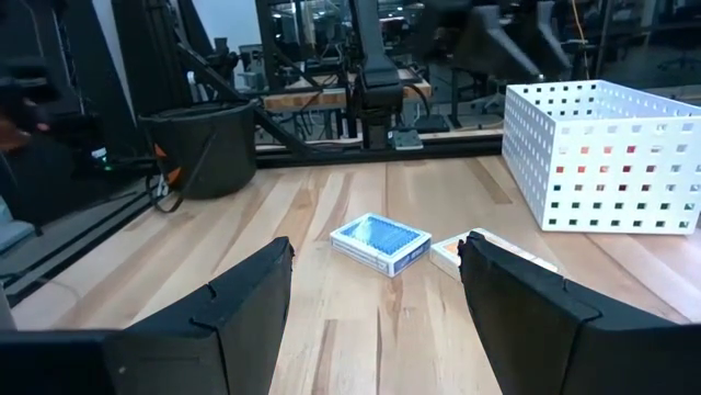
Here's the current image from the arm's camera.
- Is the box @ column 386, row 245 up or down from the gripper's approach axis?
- Down.
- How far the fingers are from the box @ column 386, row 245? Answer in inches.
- About 10.3 inches.
